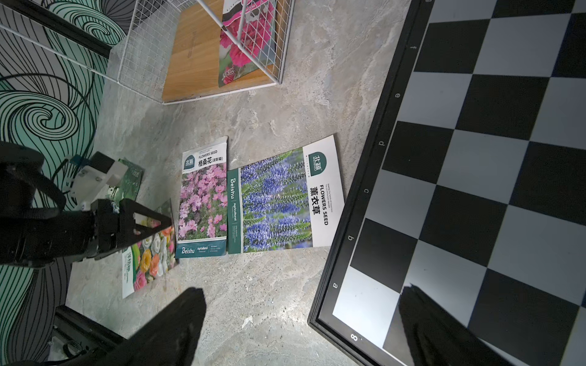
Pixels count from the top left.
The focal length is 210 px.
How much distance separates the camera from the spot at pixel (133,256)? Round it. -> 42 cm
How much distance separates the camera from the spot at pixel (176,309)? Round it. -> 8 cm
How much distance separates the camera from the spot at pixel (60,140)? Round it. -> 62 cm
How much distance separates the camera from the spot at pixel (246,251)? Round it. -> 27 cm
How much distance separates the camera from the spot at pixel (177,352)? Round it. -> 8 cm
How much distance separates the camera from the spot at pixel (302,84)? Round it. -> 27 cm
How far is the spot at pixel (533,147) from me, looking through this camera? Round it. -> 13 cm
